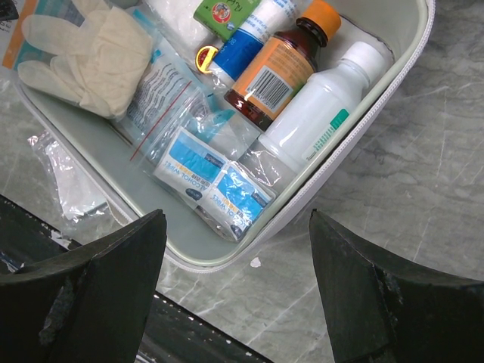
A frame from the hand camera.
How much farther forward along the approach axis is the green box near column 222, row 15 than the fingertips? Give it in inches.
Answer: 6.8 in in the pointing direction.
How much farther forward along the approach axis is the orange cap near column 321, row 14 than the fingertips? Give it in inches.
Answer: 5.8 in in the pointing direction.
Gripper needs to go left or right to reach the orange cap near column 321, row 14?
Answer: Hmm, right.
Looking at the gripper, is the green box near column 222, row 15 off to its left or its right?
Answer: Pretty sure it's left.
